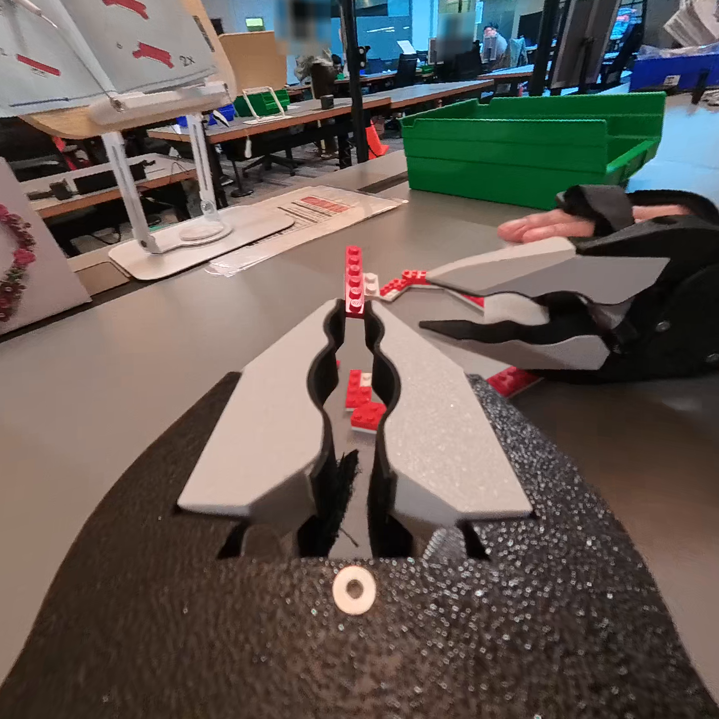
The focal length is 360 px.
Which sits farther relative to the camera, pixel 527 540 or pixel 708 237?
pixel 708 237

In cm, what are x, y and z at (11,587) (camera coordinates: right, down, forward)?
(-16.1, 10.4, 16.9)

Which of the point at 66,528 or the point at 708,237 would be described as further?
the point at 66,528

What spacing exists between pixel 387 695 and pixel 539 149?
0.517 meters

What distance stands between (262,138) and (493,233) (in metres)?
1.722

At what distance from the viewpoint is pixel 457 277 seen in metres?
0.171

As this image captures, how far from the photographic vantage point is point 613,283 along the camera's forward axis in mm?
165

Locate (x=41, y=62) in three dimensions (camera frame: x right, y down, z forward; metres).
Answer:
(-0.265, -0.249, 0.279)

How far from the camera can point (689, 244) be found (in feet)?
0.499

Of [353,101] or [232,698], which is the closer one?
[232,698]

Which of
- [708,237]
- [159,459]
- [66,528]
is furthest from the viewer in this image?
[66,528]

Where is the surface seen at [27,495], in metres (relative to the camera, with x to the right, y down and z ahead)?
(-0.189, 0.076, 0.205)

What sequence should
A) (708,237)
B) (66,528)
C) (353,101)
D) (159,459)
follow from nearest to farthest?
(159,459) < (708,237) < (66,528) < (353,101)

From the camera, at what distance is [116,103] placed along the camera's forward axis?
316 millimetres

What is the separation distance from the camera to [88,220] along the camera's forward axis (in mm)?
1411

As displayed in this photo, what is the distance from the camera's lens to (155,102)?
34.8 centimetres

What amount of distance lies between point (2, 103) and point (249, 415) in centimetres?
36.1

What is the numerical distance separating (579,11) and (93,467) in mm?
2108

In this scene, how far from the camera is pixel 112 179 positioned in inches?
53.23

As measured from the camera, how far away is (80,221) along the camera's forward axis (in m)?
1.402

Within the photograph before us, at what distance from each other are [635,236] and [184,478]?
0.606ft

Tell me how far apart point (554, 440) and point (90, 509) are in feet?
0.837

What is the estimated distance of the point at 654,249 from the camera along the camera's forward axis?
154mm
